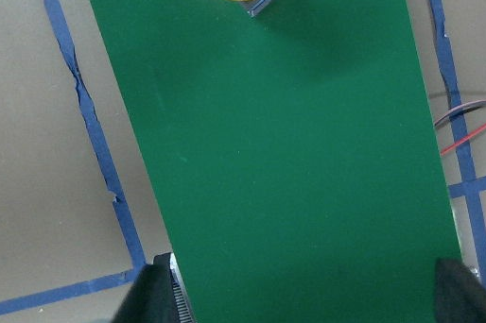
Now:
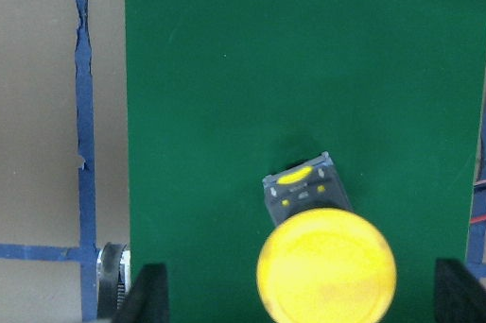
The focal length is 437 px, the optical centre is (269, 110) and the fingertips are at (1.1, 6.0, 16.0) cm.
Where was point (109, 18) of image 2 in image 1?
[98, 70]
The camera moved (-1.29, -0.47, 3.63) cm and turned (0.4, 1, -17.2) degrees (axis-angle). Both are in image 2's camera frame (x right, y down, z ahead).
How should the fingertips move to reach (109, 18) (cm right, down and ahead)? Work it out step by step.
Same point in image 1: (98, 70)
Lens distortion: small
Corrected for the turn = (98, 70) rotated by (-0.4, -1, 17.2) degrees = (109, 23)
Parallax in y = 23 - 18 = 5 px, too small to triangulate
Estimated depth: about 25.0 cm
Right of the camera = (x - centre x) * depth / focal length = (109 - 269) * 25.0 / 437 = -9.2 cm
Down from the camera = (y - centre y) * depth / focal length = (18 - 110) * 25.0 / 437 = -5.3 cm
Offset = (right, down, depth) - fingertips = (-9.2, -5.3, 25.0) - (1.1, 6.0, 16.0) = (-10.3, -11.3, 9.0) cm
Between the fingers? no
